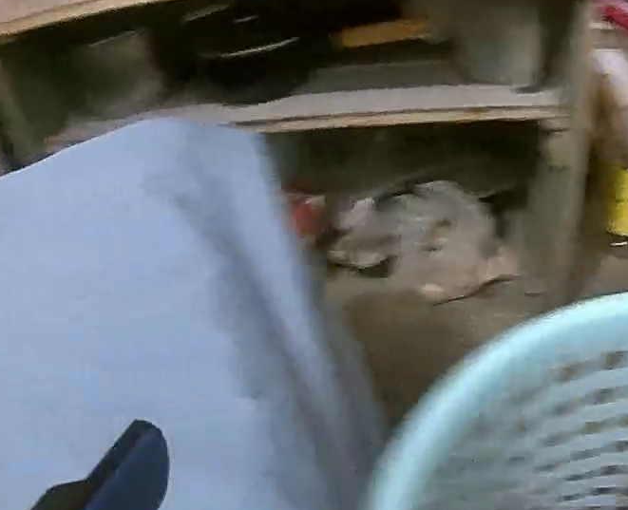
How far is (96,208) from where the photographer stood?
353 mm

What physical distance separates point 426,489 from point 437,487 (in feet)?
0.049

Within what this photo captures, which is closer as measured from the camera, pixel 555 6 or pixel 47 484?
pixel 47 484

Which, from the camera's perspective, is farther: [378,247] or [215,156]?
[378,247]

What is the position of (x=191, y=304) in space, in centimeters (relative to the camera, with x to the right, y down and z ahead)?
(-6.0, 2.4, 27.9)

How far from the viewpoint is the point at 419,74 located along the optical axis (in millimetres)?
735

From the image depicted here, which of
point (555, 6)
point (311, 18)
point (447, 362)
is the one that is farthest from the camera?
point (447, 362)

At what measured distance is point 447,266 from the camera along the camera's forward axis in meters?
0.886

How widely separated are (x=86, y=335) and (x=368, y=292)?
696mm

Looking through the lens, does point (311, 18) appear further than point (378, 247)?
No

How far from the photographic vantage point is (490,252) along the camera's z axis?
0.904 meters

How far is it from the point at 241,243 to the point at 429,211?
54.7cm

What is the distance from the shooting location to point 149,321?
0.900 ft

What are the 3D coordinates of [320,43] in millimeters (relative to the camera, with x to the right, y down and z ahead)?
(3, -269, 712)

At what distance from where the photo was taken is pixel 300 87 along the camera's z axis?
75.3 centimetres

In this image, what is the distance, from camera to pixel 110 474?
0.091m

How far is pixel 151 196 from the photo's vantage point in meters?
0.353

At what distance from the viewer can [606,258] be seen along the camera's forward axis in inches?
36.60

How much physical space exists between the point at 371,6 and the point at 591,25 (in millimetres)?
310

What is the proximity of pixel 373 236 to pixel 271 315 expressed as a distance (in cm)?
57.7

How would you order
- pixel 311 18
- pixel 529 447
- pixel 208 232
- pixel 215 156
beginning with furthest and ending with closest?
pixel 311 18, pixel 215 156, pixel 208 232, pixel 529 447

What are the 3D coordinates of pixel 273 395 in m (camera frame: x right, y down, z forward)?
(-0.018, 0.058, 0.239)

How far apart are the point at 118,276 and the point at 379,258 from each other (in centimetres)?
63.0
